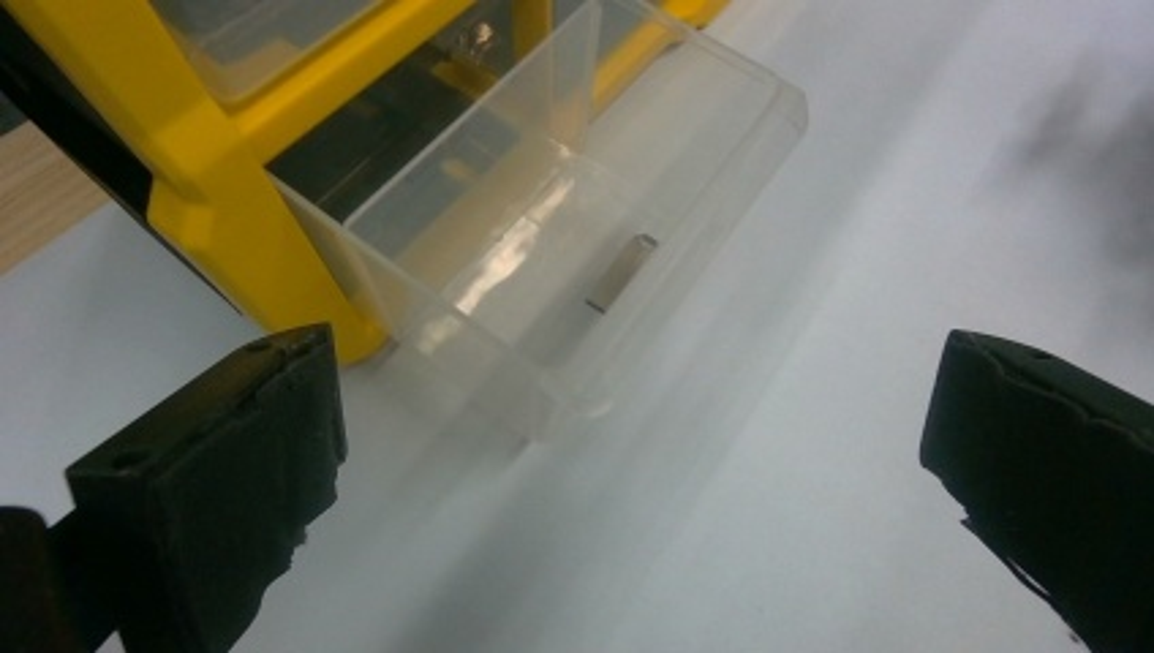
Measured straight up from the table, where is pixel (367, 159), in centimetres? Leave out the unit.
1.9

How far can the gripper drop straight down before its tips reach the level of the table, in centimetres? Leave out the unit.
12.0

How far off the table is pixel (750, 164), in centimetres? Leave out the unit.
10.0

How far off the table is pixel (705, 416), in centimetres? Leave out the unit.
0.0

